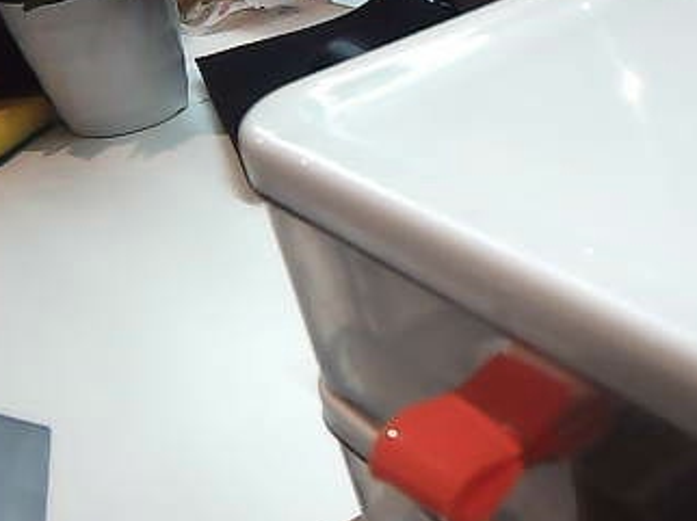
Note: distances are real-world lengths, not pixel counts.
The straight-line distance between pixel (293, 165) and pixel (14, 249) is 66.1 cm.
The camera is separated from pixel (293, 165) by 14.6 cm.
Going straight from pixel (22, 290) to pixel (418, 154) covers 61.1 cm.
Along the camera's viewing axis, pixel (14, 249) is 76.4 cm out.
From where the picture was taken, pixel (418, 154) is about 13.6 cm away.
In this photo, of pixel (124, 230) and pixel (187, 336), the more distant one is pixel (124, 230).
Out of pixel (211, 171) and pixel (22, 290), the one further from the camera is pixel (211, 171).
